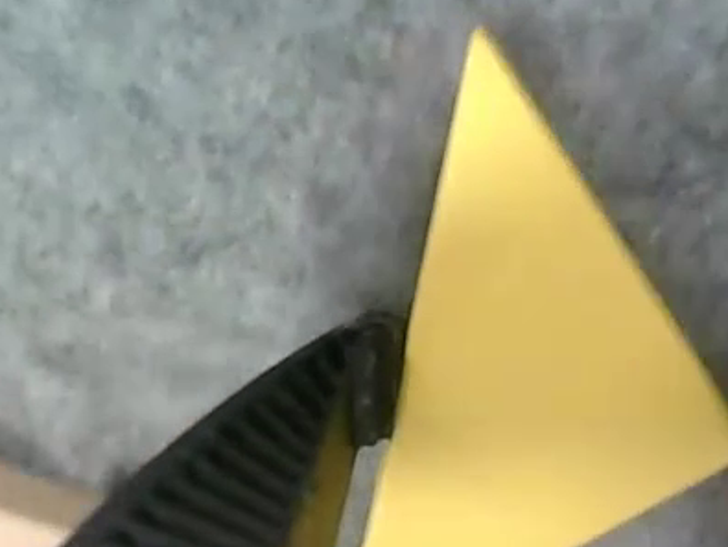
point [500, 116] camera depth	0.099 meters
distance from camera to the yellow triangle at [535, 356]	0.111 meters
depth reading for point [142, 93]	0.110 meters
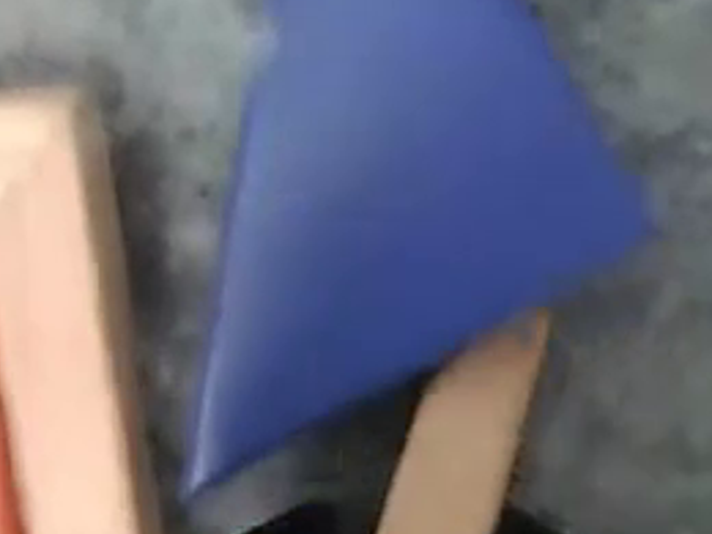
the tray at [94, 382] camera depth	0.108 meters
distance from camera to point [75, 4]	0.109 meters
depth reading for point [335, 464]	0.121 meters
